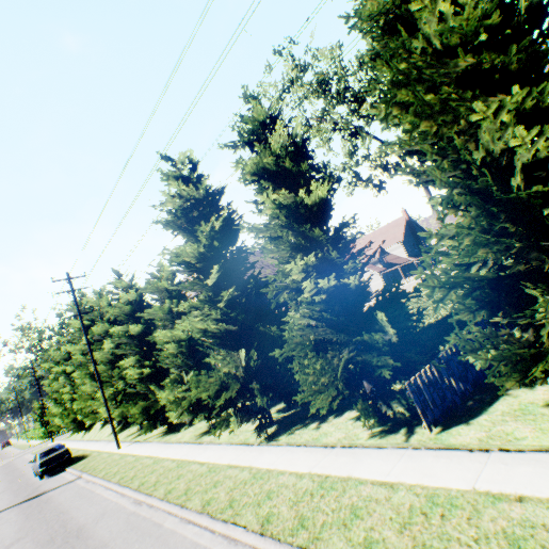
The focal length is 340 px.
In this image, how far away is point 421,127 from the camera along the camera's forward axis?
6.10 metres

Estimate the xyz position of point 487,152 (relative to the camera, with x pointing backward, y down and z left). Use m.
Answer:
(-5.61, -2.09, -3.65)

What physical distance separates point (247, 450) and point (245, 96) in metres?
11.8

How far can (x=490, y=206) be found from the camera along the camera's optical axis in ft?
20.0

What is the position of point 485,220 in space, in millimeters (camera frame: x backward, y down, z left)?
(-5983, -991, -3828)

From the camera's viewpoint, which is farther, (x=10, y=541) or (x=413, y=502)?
(x=10, y=541)

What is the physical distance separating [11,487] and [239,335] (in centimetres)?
2397

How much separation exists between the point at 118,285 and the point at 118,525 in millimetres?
15009

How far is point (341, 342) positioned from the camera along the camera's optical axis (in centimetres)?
1022

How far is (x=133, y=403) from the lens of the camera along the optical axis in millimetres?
21364

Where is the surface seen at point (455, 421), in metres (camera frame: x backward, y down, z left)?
(-8.05, 3.47, -4.30)

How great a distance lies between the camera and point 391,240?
57144 millimetres

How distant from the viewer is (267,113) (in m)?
10.6

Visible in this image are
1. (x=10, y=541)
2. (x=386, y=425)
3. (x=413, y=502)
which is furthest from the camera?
(x=10, y=541)

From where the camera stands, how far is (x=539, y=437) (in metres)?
6.18

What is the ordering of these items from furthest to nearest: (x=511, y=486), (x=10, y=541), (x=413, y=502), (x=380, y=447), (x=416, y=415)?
1. (x=10, y=541)
2. (x=416, y=415)
3. (x=380, y=447)
4. (x=413, y=502)
5. (x=511, y=486)

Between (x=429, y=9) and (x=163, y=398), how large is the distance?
1784 centimetres

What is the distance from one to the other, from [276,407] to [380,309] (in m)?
8.80

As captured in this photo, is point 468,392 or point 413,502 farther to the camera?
point 468,392

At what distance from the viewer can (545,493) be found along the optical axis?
4803mm

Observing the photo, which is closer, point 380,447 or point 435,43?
point 435,43

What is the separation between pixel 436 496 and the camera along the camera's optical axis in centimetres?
569

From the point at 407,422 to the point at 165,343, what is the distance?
496 inches
